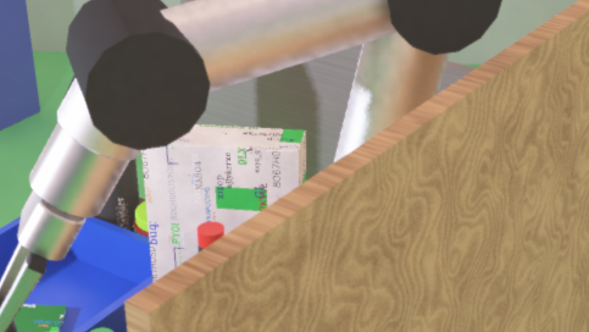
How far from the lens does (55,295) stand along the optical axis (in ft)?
5.046

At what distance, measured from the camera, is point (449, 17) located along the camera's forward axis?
1.014 m

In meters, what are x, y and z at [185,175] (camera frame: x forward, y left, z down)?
(1.312, 0.123, 0.010)

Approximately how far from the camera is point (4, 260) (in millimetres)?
1560

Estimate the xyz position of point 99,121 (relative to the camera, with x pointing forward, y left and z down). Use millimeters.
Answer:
(936, 158, -36)

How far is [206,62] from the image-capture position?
964 mm

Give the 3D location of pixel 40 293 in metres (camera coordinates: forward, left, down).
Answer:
(1.543, 0.341, 0.171)

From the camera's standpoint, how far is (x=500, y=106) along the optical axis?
3.267 feet

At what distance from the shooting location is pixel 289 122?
1.782m

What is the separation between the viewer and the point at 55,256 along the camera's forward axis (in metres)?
1.009

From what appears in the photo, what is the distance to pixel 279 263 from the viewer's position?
0.776m

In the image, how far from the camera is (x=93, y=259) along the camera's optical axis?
159.7cm
